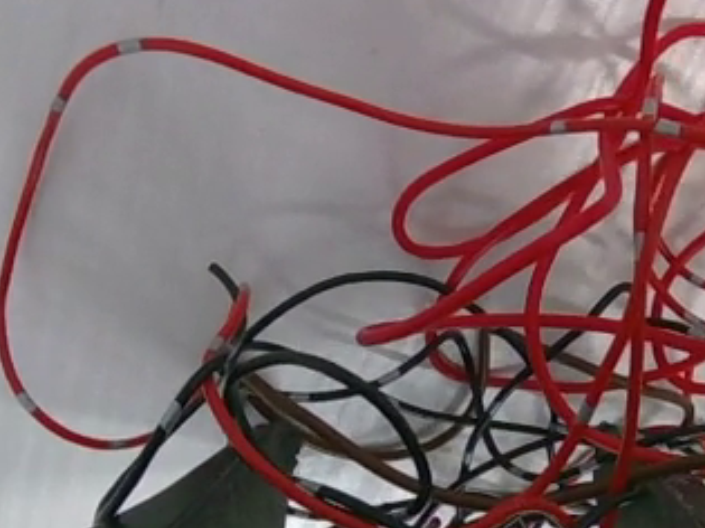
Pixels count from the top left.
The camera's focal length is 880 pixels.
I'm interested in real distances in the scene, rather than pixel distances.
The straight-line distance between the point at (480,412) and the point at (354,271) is 33 millimetres.
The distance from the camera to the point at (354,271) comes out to 136 millimetres.
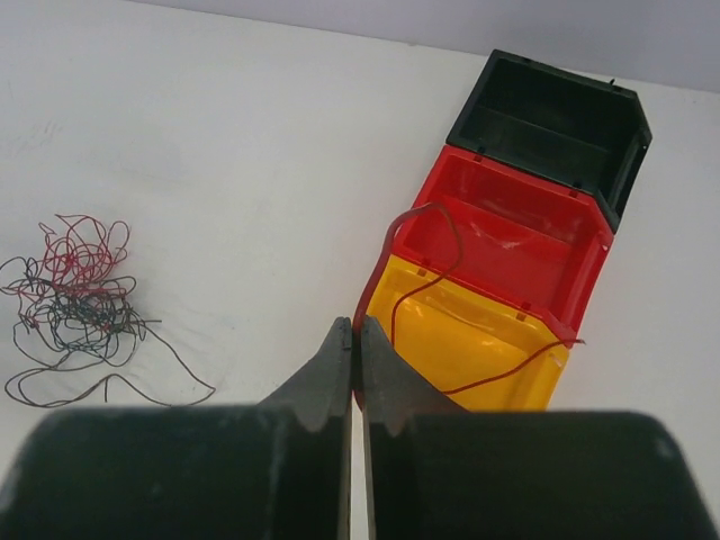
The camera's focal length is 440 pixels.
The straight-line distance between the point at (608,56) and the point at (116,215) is 594 millimetres.
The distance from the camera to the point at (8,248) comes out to 519 millimetres.
